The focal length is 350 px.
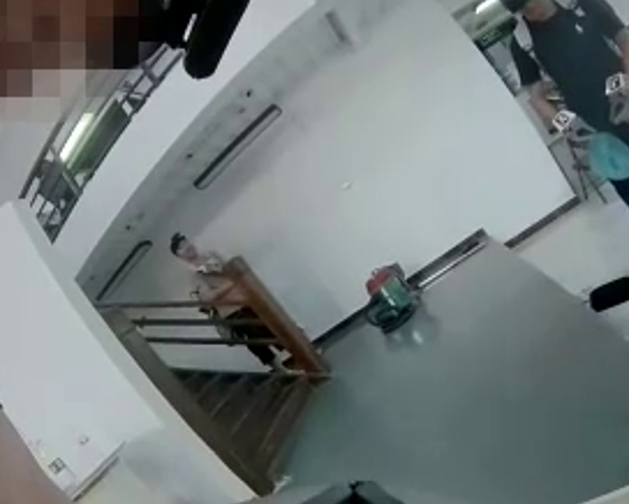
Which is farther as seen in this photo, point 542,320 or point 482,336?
point 482,336

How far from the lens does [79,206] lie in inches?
130.44

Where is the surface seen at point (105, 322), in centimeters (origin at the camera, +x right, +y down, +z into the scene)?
(-104.1, 31.2, 159.4)

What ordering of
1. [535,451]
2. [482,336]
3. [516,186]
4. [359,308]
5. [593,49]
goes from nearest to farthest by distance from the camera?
[535,451], [593,49], [482,336], [516,186], [359,308]

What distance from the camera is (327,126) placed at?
150.94 inches

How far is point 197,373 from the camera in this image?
10.713 feet

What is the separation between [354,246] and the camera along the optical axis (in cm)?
397.6

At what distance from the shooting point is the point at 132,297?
481.5 cm

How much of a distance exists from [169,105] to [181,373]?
2.490m

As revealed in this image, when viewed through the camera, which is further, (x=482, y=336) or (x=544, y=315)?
(x=482, y=336)

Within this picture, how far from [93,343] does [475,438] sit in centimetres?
171.2

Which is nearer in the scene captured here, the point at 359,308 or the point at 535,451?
the point at 535,451

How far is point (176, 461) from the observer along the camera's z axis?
1.495 m

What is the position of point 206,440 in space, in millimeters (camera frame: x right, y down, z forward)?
(-572, 933, 1583)

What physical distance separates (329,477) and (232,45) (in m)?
3.041

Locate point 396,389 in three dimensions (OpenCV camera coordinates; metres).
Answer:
(0.462, 0.777, 1.832)

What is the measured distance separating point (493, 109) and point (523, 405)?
10.897ft

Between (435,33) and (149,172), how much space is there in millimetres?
3154

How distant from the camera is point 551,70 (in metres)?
1.308

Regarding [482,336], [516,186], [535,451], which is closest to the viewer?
[535,451]

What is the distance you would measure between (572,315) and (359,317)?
2.956 metres

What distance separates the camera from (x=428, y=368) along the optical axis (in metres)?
1.796

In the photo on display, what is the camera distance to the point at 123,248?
420.8 centimetres
